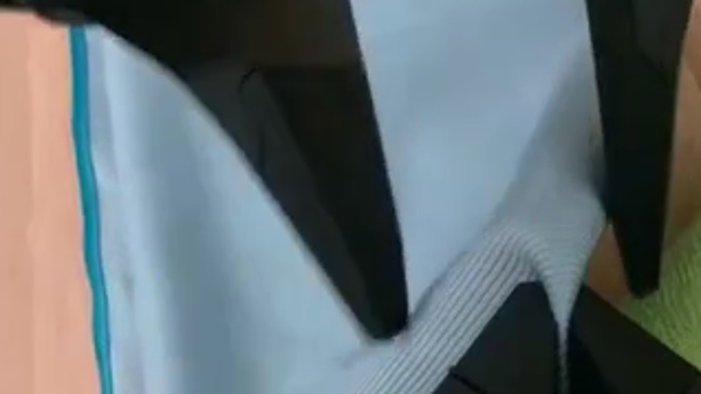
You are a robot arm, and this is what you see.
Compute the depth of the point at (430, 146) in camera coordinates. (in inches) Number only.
8.2
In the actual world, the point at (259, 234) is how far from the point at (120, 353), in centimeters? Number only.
6.3
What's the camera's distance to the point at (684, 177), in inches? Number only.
7.0
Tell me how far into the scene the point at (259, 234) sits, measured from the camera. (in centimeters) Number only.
23.4
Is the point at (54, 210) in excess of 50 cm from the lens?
No
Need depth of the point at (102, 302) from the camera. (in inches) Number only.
10.3
